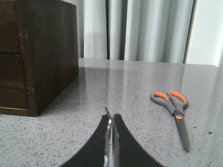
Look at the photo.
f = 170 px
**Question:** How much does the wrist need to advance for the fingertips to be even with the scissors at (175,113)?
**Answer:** around 18.2 centimeters

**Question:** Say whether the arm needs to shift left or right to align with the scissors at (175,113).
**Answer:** right

